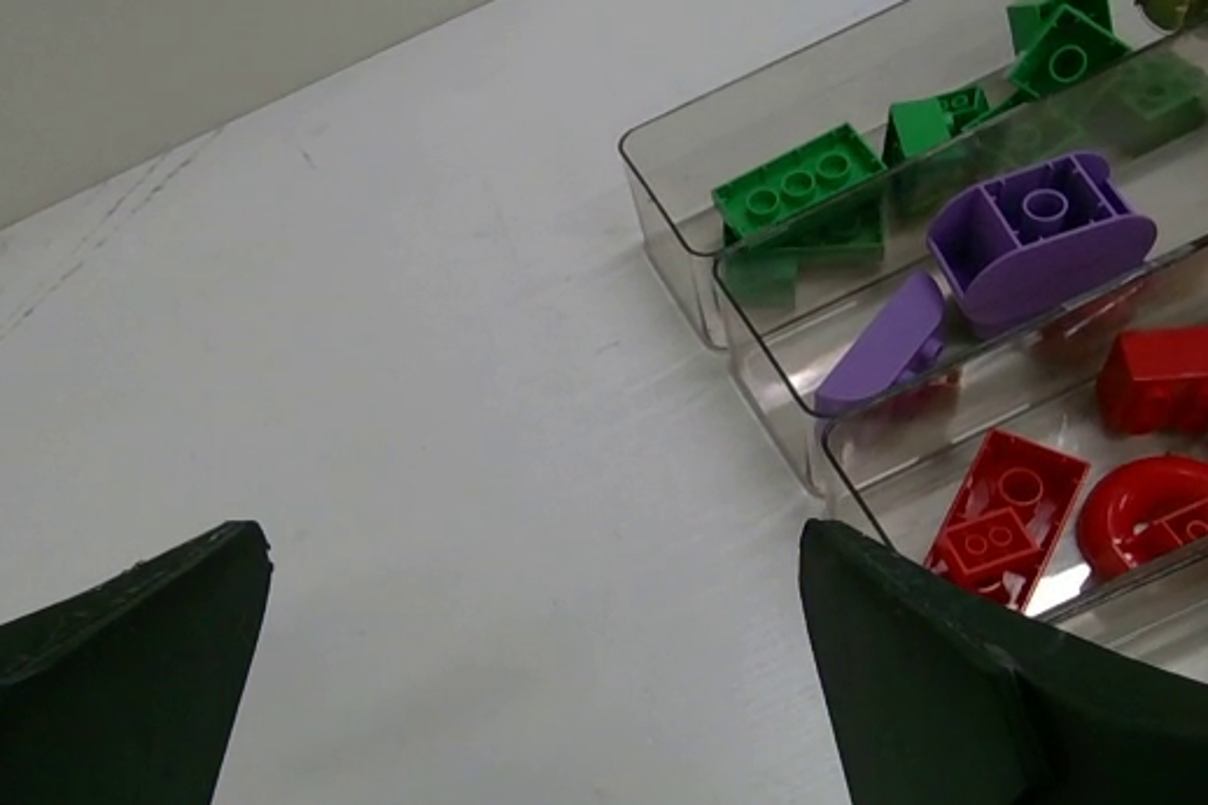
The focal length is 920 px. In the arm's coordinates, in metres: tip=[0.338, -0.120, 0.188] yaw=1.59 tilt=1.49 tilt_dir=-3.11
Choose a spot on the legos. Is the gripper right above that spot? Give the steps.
Legos: pixel (1038, 236)
Spot straight below the gripper: (685, 793)
Gap right in the picture ≈ 0.139 m
Gap up in the picture ≈ 0.149 m
Picture right, in the arm's axes = (cos(yaw), sin(yaw)) = (cos(1.59), sin(1.59)) = (-0.019, 1.000)
Picture up, in the arm's axes = (-sin(yaw), cos(yaw)) = (-1.000, -0.019)
Move = gap right × picture right + gap up × picture up = 0.139 × (-0.019, 1.000) + 0.149 × (-1.000, -0.019) = (-0.152, 0.136) m
New position = tip + move = (0.338, -0.120) + (-0.152, 0.136) = (0.186, 0.016) m
Length of the move = √((-0.152)² + 0.136²) = 0.204 m
Lined up (within 0.02 m)? 0.204 ≥ 0.02, so no
